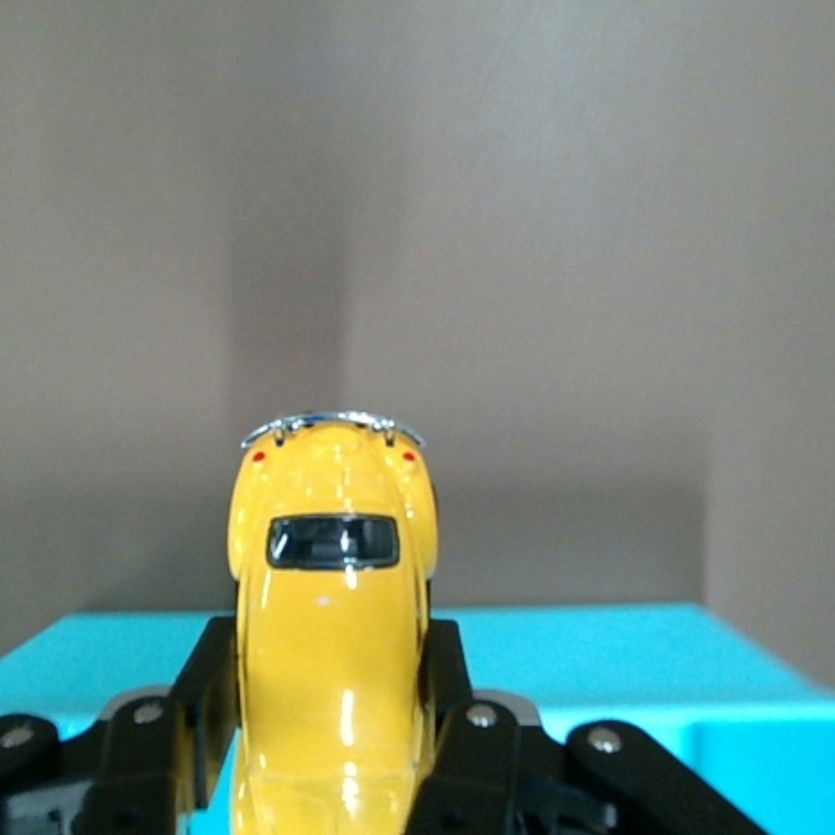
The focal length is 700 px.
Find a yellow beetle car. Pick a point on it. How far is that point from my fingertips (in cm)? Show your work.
Where the fingertips would meet: pixel (336, 660), depth: about 16.4 cm
Yellow beetle car: pixel (332, 534), depth: about 13.6 cm
Ahead = object depth - fingertip depth = 13.6 - 16.4 = -2.8 cm
Right of the fingertips: about 0.1 cm
Down from the fingertips: about -3.5 cm
Distance = sqrt(ahead^2 + right^2 + down^2) = sqrt((-2.8)^2 + 0.1^2 + (-3.5)^2) = 4.5 cm
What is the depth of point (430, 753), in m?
0.139
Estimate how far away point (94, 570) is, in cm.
29.6
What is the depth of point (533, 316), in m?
0.280
